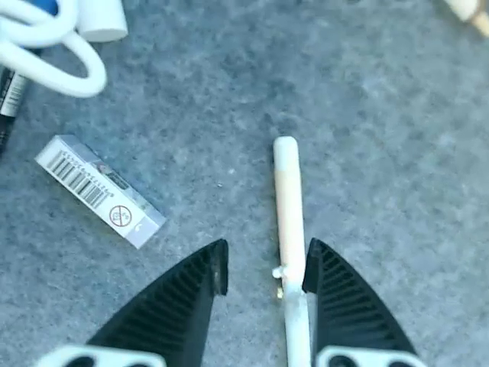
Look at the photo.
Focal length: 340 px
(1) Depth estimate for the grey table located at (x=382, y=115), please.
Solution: 16.6 centimetres.
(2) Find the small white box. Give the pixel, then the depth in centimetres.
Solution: (x=100, y=192), 14.9 centimetres
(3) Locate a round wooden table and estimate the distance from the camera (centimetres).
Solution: The camera can't see the round wooden table from here.
